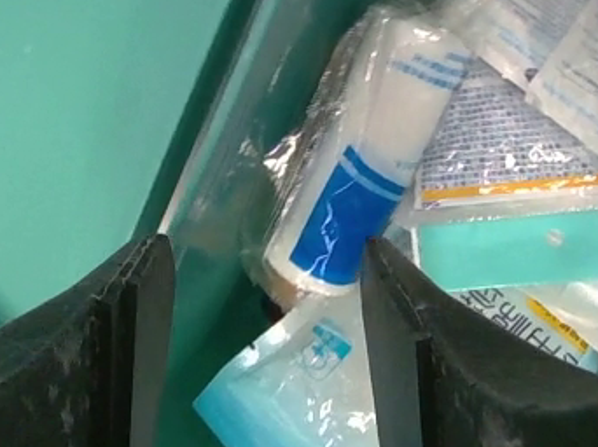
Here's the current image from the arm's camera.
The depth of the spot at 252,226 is 22 cm.
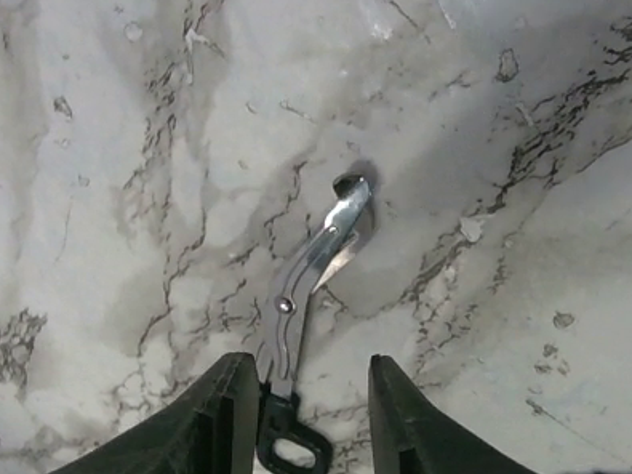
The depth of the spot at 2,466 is 36 cm.
